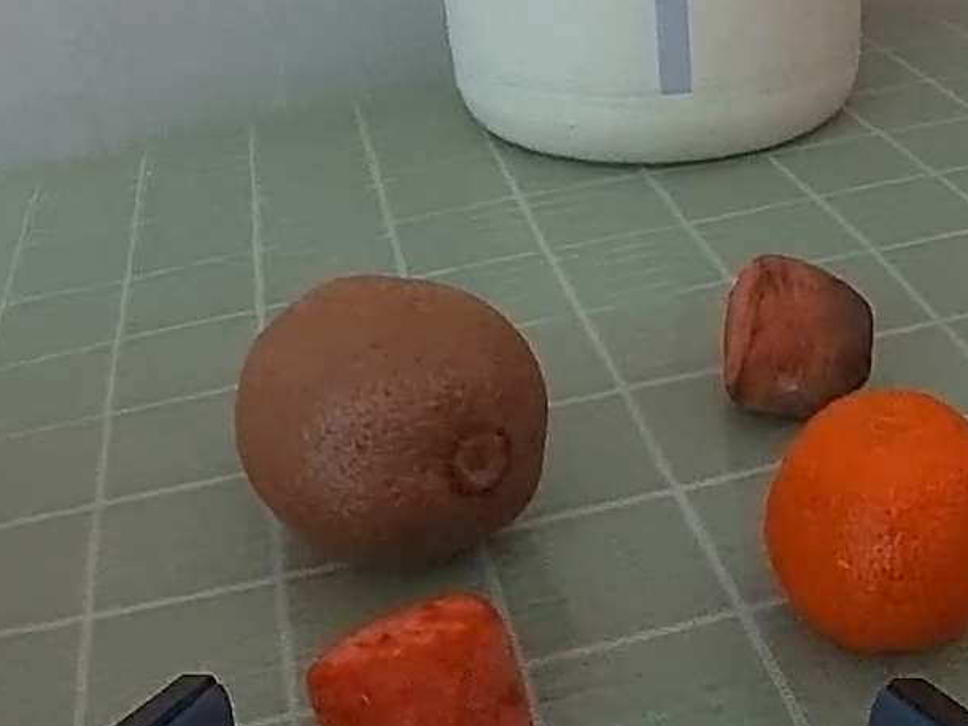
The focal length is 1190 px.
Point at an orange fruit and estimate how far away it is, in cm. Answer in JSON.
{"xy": [892, 520], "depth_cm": 16.0}
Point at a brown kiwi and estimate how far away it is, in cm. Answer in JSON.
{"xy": [390, 405], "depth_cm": 17.8}
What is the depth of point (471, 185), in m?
0.33
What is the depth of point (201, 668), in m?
0.19
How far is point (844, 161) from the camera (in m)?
0.32
